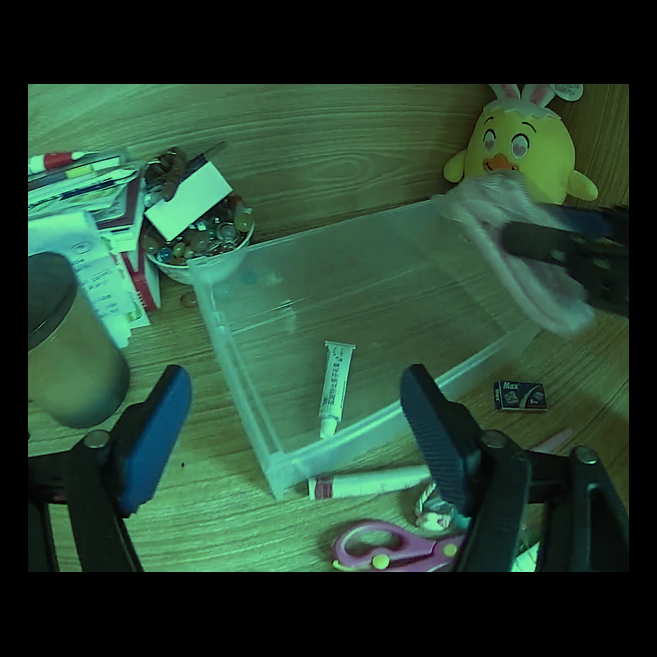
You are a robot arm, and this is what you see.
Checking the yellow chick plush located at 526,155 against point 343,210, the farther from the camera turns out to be point 343,210.
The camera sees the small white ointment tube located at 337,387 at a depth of 24.5 centimeters.
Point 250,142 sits 30.6 centimeters from the camera.
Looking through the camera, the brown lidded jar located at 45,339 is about 14.6 centimeters away.
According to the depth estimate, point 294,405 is 25.2 centimeters from the camera.
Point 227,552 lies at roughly 18.0 centimeters from the camera.
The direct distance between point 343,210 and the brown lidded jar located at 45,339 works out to 35.9 centimeters.
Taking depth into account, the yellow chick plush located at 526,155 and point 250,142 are 30.3 centimeters apart.
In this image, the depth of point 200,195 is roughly 25.6 centimeters.
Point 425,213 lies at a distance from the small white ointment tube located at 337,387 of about 19.2 centimeters.
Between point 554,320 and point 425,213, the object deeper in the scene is point 425,213.
